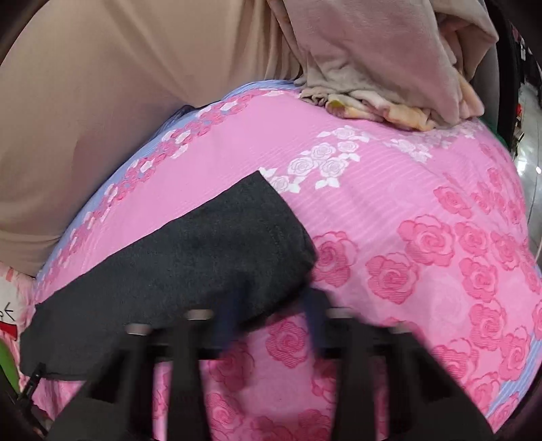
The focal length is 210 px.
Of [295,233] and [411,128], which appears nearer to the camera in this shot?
[295,233]

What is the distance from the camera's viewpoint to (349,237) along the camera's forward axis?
125 mm

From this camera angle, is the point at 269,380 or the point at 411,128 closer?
the point at 269,380

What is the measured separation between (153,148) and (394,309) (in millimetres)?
471

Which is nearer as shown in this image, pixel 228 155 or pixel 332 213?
pixel 332 213

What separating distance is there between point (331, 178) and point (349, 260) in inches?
2.85

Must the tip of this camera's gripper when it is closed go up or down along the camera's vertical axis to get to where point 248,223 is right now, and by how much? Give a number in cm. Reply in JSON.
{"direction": "up", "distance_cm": 3.5}

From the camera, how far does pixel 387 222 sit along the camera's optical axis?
0.391 feet

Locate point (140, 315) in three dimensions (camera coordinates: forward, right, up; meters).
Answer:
(0.128, -0.102, -0.075)

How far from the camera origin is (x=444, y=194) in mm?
113

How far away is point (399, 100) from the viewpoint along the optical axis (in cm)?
23.2

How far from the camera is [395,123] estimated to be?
0.236 meters

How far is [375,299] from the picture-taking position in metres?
0.096

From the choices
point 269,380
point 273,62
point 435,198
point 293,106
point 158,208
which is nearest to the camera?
point 269,380

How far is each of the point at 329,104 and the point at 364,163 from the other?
17.7 cm

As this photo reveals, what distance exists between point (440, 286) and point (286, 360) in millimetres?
95

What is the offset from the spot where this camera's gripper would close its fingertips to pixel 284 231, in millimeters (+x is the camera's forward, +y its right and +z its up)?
(6, 8, 29)

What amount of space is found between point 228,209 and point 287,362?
0.396ft

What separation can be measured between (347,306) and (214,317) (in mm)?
70

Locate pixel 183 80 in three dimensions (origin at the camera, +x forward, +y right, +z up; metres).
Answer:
(0.326, -0.177, 0.284)

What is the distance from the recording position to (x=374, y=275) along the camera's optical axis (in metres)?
0.104

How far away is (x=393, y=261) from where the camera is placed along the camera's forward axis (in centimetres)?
10.4

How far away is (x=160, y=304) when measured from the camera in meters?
0.132

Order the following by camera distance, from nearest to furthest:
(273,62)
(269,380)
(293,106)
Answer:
(269,380) < (293,106) < (273,62)

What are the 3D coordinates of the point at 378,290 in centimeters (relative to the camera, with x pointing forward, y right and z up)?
(9.8, 5.9, -3.8)

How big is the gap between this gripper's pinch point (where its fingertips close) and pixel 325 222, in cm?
5.1

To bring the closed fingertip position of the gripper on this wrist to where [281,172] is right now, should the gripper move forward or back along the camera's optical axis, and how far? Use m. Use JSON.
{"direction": "forward", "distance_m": 0.058}
